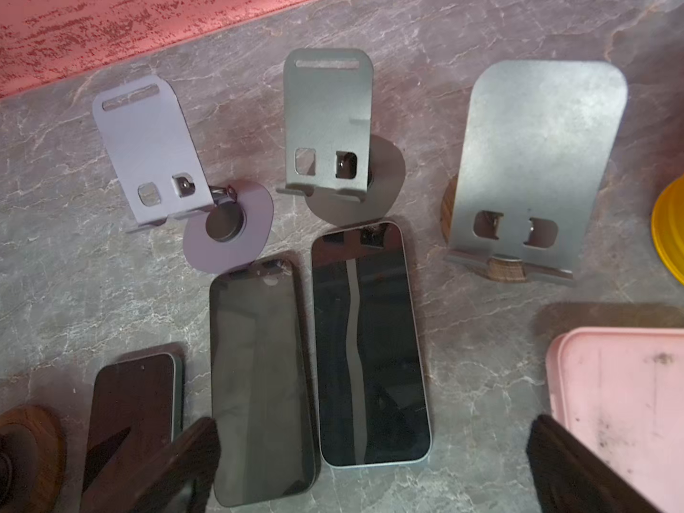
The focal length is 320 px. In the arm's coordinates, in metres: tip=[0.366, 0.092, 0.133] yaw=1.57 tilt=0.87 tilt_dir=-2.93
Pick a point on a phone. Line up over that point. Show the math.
Phone: pixel (375, 429)
Spot straight below the gripper: (409, 412)
Offset right in the image: about -0.022 m
Offset up in the image: about -0.009 m
Image right, in the arm's axes = (cos(yaw), sin(yaw)) = (cos(1.57), sin(1.57)) = (0.001, 1.000)
Image up, in the arm's axes = (-sin(yaw), cos(yaw)) = (-1.000, 0.001)
Move = offset right * image right + offset up * image up = -0.022 * (0.001, 1.000) + (-0.009) * (-1.000, 0.001) = (0.009, -0.022) m
Goal = tip + move = (0.366, 0.092) + (0.009, -0.022) = (0.375, 0.070) m
Length of the move = sqrt(0.009^2 + (-0.022)^2) = 0.024 m
Lined up before moving (within 0.02 m)? 0.024 >= 0.02, so no
